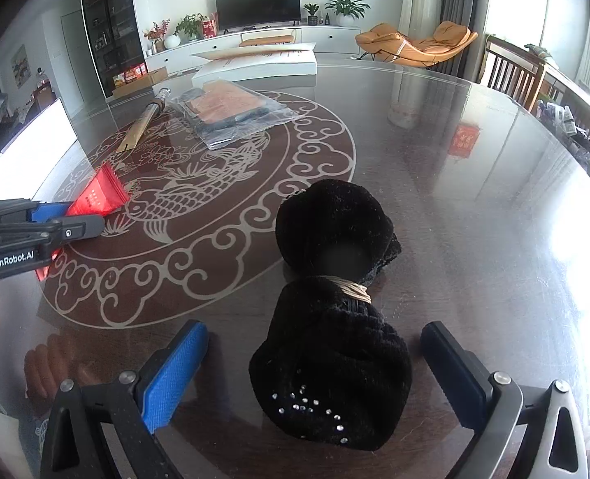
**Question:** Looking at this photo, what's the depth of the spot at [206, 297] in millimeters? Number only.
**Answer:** 134

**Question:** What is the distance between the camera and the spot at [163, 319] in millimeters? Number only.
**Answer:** 127

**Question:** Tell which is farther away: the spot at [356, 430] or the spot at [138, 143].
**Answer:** spot at [138, 143]

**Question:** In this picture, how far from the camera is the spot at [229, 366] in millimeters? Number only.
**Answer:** 111

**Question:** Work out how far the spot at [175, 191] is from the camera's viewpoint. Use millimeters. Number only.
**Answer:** 192

